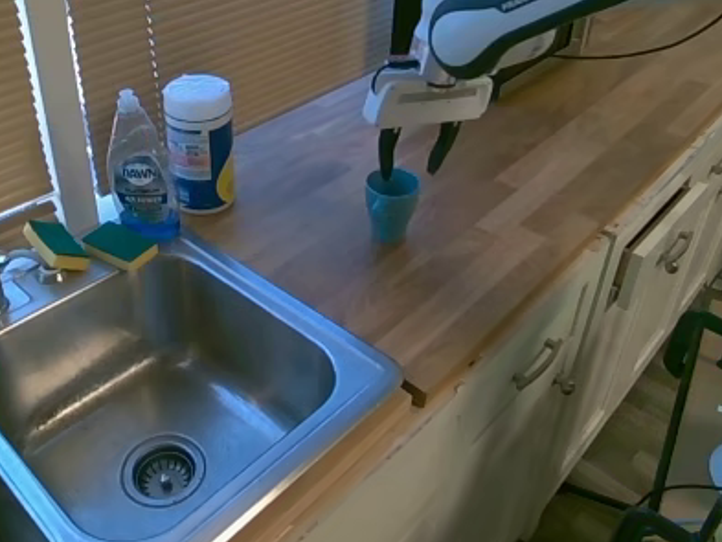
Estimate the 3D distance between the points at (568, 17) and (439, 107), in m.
0.30
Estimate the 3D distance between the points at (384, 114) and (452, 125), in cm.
13.6
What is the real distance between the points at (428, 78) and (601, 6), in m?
0.28
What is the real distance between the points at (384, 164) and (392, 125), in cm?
7.7
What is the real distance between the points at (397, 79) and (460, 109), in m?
0.13
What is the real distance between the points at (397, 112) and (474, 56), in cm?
19.9
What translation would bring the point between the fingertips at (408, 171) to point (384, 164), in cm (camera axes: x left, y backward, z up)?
4.2, 3.4, 1.1
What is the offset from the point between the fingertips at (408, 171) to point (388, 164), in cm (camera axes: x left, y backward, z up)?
3.8, 4.2, 1.1
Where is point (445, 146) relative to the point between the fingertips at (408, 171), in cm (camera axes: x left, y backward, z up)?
-5.2, 1.6, 3.9
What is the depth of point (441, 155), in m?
1.12
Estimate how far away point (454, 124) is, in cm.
109.4
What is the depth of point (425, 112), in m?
1.05
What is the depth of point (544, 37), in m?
0.90
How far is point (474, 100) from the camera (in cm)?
107.4
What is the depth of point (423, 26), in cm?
99.0
